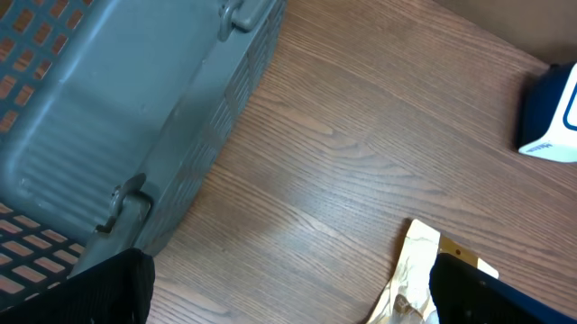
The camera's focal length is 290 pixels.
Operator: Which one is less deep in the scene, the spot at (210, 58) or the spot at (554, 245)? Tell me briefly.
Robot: The spot at (210, 58) sits closer.
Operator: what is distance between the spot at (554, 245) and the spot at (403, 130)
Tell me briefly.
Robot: It's about 27.9 centimeters.
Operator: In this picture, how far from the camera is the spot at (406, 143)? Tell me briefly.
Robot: I'd estimate 42.4 centimeters.
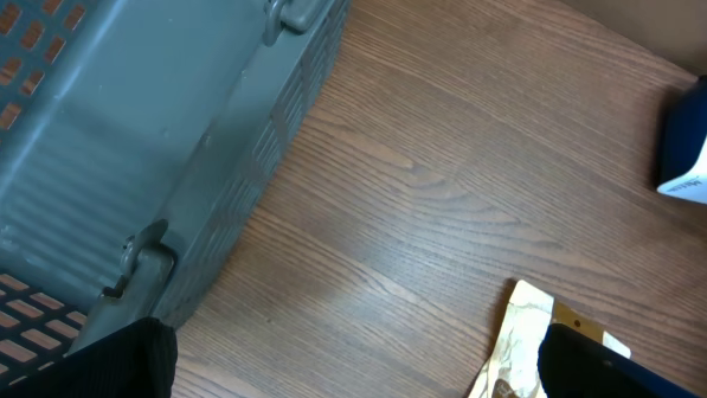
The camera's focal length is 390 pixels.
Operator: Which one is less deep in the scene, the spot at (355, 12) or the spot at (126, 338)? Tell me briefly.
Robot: The spot at (126, 338) sits closer.
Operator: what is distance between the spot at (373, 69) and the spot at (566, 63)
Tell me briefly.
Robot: It's about 22.5 centimeters.
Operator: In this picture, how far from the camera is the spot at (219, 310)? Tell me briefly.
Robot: I'd estimate 39.2 centimeters.
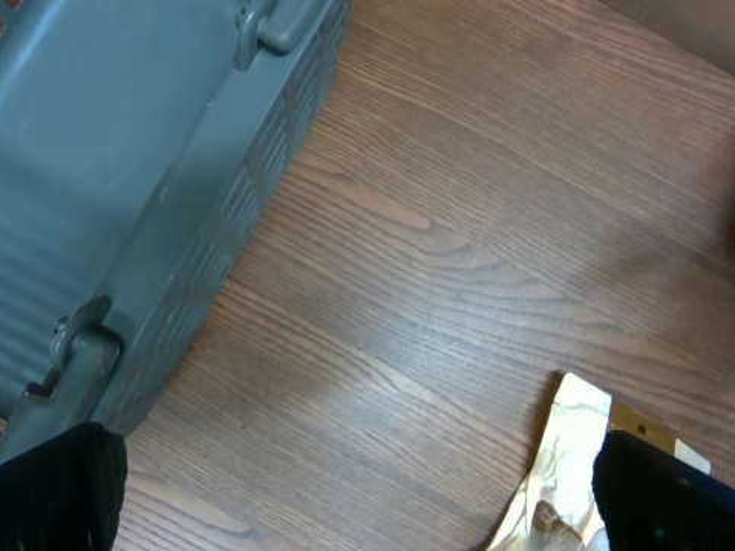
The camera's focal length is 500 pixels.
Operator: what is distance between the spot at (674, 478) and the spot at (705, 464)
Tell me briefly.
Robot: It's about 43.7 centimeters.
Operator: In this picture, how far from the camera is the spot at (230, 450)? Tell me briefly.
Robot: I'd estimate 39.0 centimeters.
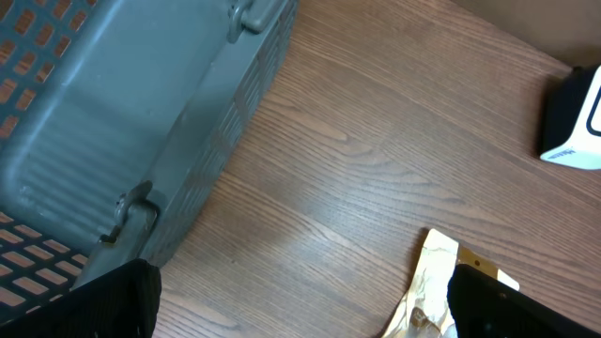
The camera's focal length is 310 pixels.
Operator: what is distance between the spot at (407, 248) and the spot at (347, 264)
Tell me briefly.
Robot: It's about 8.3 centimeters.
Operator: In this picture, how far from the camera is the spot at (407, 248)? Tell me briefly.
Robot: I'd estimate 41.0 centimeters.
